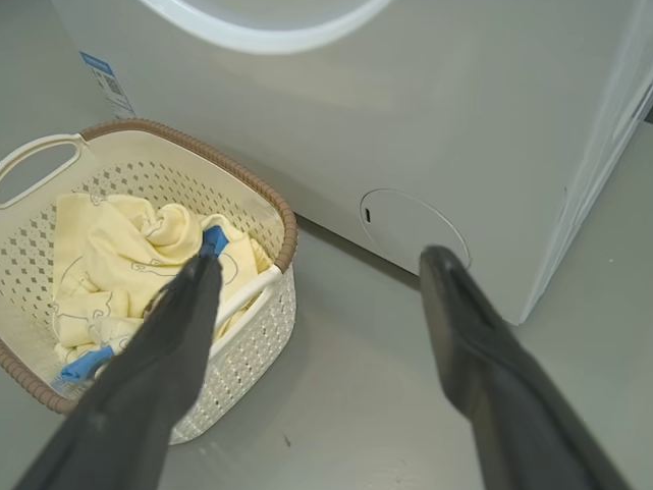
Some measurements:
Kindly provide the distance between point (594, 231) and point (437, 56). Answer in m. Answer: approx. 0.326 m
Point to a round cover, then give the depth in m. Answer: (410, 225), 0.423 m
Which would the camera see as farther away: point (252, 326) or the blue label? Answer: the blue label
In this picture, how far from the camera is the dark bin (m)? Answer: I can't see the dark bin here.
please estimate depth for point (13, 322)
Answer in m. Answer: approx. 0.438 m
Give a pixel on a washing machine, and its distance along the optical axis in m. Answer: (434, 38), 0.275 m
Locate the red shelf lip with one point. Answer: The camera can't see the red shelf lip from here.
